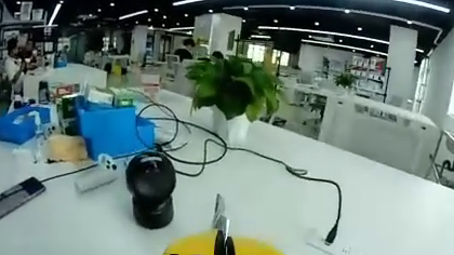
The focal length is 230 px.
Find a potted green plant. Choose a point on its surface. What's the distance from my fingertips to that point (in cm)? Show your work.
Where the fingertips would meet: pixel (253, 215), depth ~ 12.8 cm
Potted green plant: pixel (234, 85), depth ~ 74.1 cm
Forward = object depth - fingertip depth = 74.1 - 12.8 = 61.3 cm
Right of the fingertips ~ -1.3 cm
Down from the fingertips ~ -17.5 cm
Distance = sqrt(forward**2 + right**2 + down**2) = sqrt(61.3**2 + (-1.3)**2 + (-17.5)**2) = 63.8 cm
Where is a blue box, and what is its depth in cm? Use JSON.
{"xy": [108, 129], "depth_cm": 55.3}
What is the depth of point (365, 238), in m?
0.386
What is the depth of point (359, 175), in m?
0.671
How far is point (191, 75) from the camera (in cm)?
81.0
